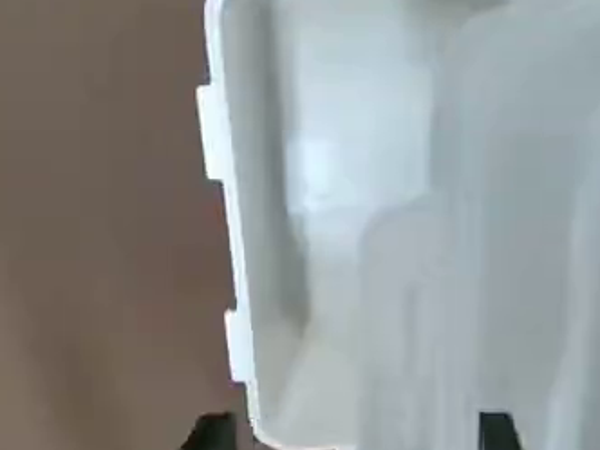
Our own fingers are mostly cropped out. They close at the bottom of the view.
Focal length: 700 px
Fingertips to the open box at (x=291, y=208), what's the distance, in centimetres? Roughly is fine. Leave out the unit.
=> 22
